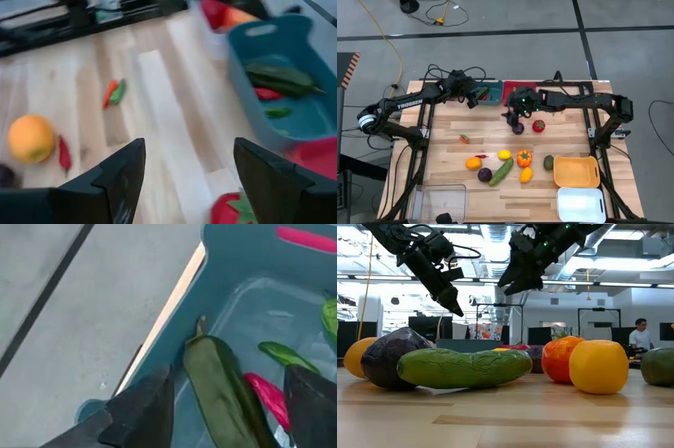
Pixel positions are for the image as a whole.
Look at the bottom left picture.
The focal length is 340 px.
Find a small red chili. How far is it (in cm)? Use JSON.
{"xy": [271, 397], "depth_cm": 24.7}
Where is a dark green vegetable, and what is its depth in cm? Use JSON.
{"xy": [232, 413], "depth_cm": 23.1}
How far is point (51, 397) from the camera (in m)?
1.371
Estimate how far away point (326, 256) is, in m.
0.235
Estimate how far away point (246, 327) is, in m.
0.287
